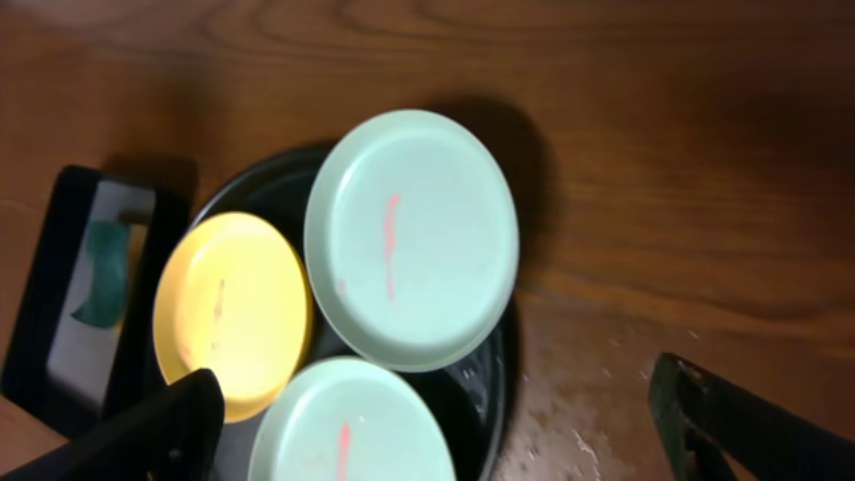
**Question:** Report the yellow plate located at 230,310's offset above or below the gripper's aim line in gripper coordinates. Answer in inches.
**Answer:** 6.4 inches down

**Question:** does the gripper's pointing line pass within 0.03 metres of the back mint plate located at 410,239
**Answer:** No

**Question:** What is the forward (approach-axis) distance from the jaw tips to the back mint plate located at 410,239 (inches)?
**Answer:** 9.2 inches

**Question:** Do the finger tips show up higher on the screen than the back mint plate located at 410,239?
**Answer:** No

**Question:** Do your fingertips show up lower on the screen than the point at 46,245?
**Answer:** Yes

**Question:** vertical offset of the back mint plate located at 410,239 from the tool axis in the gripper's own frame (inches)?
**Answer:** 2.7 inches down

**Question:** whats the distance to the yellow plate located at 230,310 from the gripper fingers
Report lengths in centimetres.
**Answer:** 37.0 centimetres

